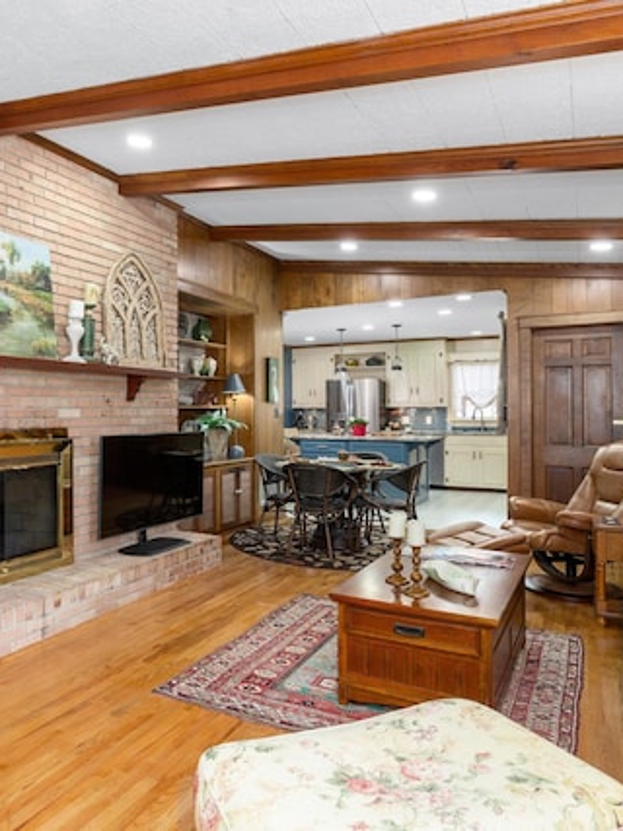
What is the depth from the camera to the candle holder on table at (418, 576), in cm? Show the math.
Opposite edges: (411, 546), (418, 599)
Actual size parallel to the image plane ~ 22.7 cm
Size in the image = sqrt((418 - 411)**2 + (599 - 546)**2) = 53 px
Focal length ~ 670 px
Distance from the camera = focal length * actual size / size in the image = 670 * 22.7 / 53 = 287.0 cm
